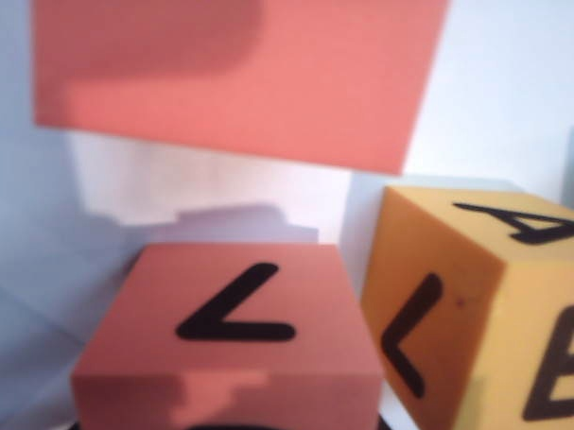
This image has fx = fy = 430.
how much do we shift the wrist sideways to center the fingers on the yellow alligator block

right by 4.8 cm

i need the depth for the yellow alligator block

roughly 8.9 cm

